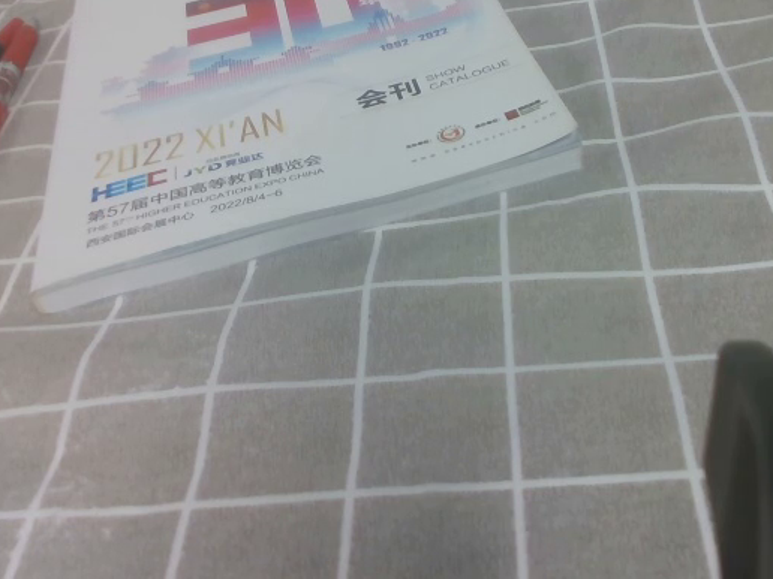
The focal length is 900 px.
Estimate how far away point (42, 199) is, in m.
0.379
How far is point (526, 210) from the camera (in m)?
0.327
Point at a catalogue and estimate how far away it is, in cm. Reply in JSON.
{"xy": [285, 71], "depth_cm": 39.5}
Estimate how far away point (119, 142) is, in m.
0.379
